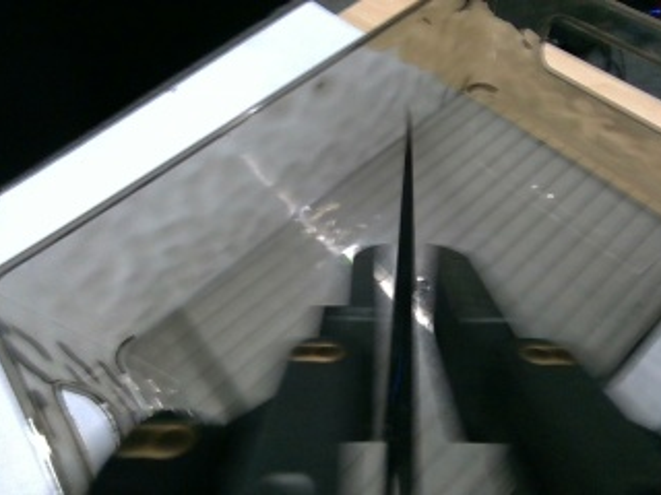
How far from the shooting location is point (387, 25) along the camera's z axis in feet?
0.64

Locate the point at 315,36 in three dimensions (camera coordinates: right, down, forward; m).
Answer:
(-0.010, -0.148, 0.314)

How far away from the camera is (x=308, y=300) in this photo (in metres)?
0.21

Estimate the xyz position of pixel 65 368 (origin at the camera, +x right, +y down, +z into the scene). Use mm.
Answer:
(-95, 43, 166)

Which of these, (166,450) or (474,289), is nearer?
(166,450)

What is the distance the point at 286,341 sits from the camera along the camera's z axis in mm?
205

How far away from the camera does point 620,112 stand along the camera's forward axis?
0.21 m

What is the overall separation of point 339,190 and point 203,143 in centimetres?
8.7

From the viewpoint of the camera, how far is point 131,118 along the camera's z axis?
295mm

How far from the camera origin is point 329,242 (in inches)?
8.95

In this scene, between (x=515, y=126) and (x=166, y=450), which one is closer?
(x=166, y=450)

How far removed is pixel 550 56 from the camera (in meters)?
0.22

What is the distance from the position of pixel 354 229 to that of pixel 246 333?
0.239 feet

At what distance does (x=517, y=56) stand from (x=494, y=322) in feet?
0.70

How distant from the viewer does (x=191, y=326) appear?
216 millimetres

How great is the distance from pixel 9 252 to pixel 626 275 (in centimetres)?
31.5

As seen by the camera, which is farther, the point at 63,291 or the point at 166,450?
the point at 63,291

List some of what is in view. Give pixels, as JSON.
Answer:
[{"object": "thin dark blade", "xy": [405, 186]}]
